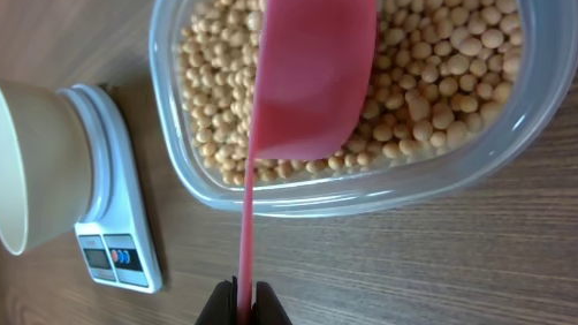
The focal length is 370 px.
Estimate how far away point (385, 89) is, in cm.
14.4
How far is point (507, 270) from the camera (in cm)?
15.6
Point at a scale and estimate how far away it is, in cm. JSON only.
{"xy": [112, 228], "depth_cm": 37.7}
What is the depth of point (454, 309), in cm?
17.3
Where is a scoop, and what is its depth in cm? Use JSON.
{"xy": [319, 32], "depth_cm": 10.6}
